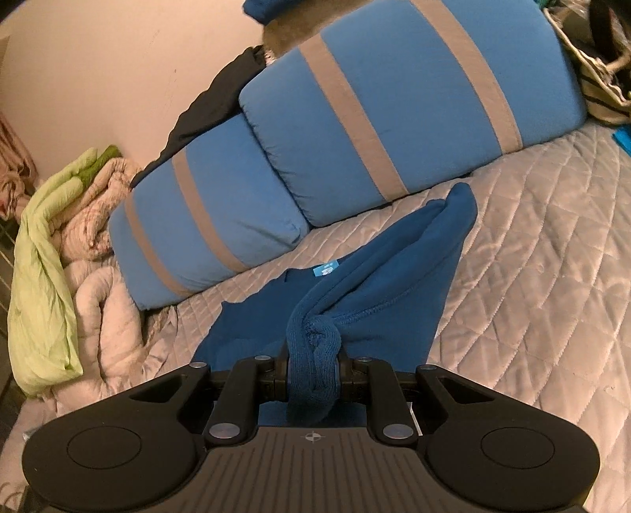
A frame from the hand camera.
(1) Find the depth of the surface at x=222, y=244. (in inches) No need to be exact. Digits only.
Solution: 24
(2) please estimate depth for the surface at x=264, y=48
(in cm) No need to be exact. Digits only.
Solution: 46
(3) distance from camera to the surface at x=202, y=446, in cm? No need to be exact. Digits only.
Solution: 5
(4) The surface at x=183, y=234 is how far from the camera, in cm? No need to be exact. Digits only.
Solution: 61
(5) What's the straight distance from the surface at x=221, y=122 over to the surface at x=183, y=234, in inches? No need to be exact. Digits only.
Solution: 10
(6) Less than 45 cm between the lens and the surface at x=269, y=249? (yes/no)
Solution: No.
